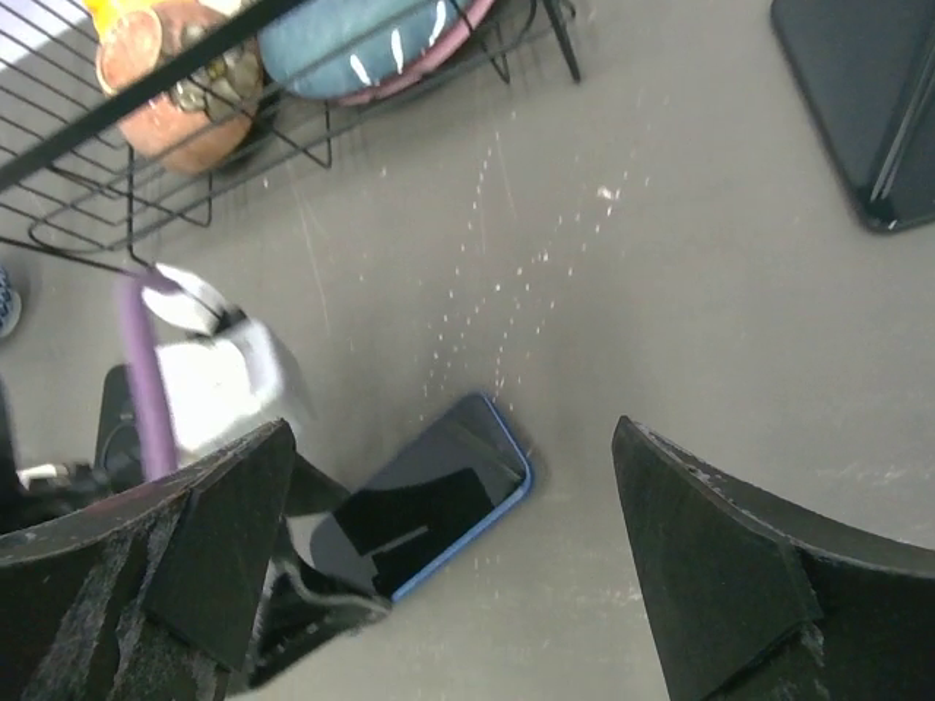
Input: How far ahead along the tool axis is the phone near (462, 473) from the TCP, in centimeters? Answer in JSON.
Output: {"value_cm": 7.7}
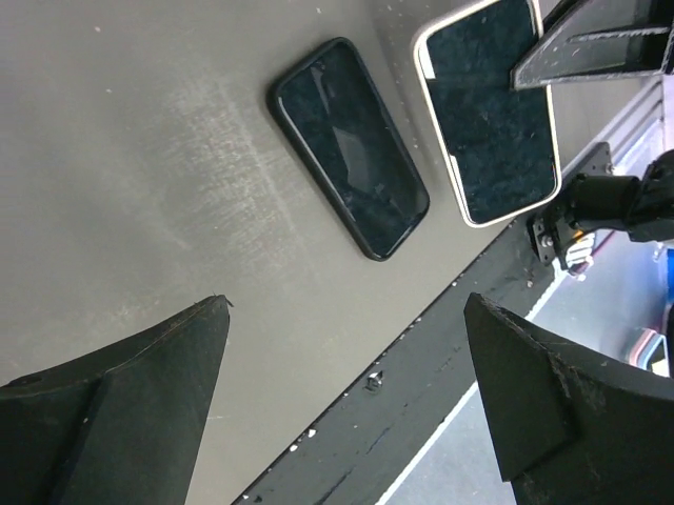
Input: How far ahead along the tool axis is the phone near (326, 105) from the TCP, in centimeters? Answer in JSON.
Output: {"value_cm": 16.1}
